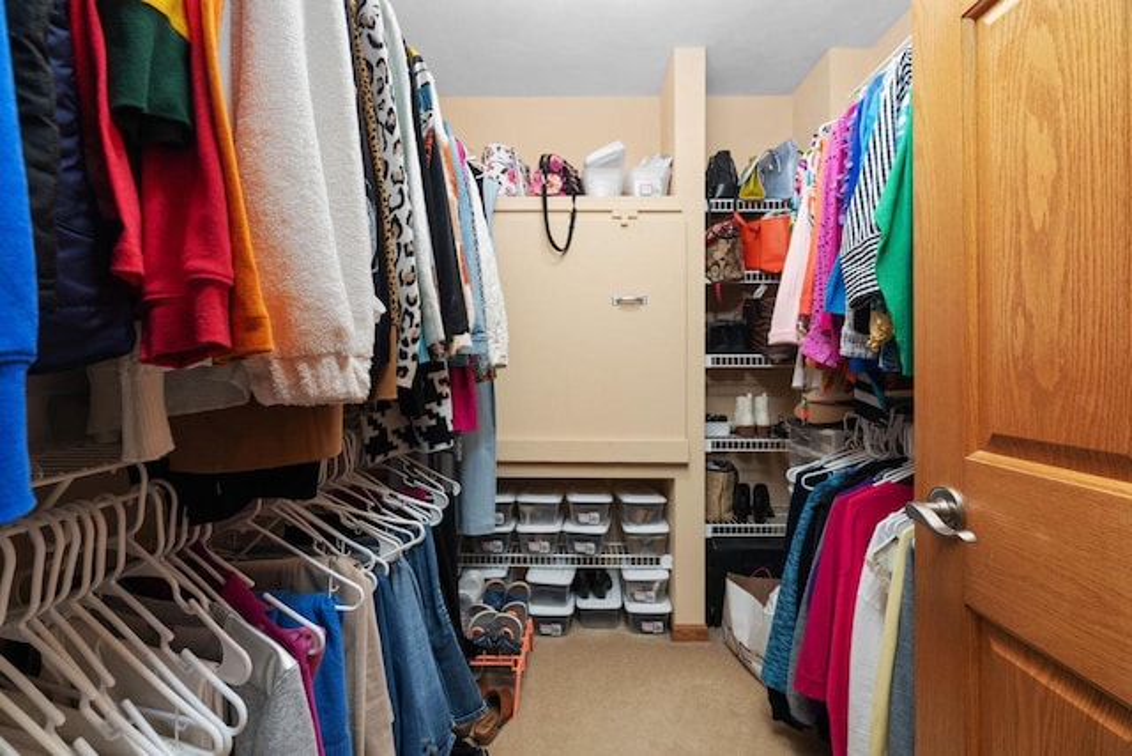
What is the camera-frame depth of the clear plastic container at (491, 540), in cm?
223.4
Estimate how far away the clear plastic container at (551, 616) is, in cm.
217.0
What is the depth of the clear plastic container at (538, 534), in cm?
220.9
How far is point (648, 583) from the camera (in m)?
2.184
